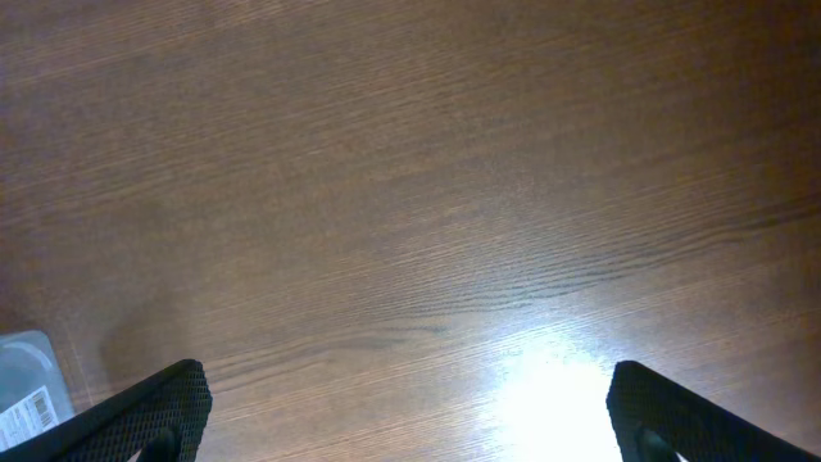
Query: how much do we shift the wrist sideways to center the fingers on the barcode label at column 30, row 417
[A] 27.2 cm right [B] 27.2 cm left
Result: B
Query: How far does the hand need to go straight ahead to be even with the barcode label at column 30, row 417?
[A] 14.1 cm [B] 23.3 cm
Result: A
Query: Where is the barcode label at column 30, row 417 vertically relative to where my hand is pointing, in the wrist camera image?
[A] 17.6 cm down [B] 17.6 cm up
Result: A
